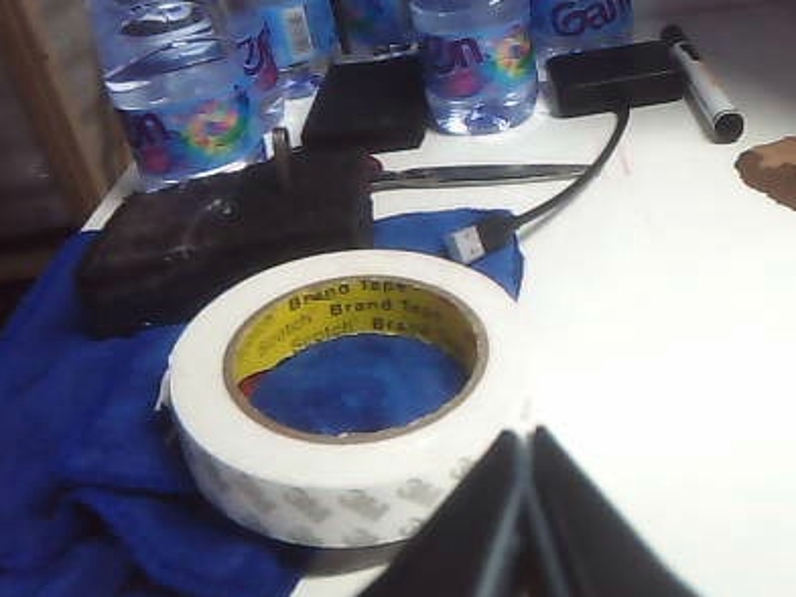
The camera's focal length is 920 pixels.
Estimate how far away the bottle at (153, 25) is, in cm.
43.6
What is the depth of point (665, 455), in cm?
30.9
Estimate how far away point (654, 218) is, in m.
0.429
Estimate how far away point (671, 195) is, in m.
0.445
